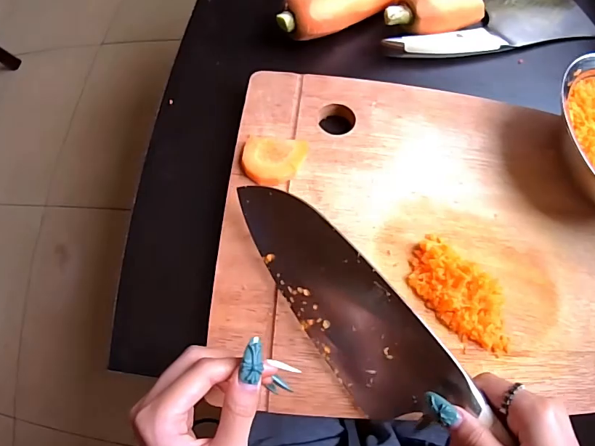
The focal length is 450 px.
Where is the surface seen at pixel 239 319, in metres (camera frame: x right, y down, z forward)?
(-0.039, 0.063, 0.289)

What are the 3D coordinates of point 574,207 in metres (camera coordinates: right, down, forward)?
(0.227, -0.017, 0.317)

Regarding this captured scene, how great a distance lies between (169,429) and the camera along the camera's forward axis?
0.652 ft

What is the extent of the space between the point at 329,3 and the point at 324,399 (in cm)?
31.6

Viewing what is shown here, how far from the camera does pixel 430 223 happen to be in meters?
0.312

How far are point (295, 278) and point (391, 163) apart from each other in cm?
11.9

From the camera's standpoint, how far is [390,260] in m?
0.303

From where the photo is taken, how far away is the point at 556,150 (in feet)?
1.096

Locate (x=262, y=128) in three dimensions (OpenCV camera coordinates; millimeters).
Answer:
(-27, -73, 340)

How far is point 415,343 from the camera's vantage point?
0.242 m

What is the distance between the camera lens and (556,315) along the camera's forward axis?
28.8 centimetres

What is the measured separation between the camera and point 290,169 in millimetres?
319

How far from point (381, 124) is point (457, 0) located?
15.7cm

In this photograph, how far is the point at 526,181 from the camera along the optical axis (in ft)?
1.061

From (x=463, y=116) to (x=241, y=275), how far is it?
8.61 inches

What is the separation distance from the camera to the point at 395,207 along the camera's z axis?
314 mm
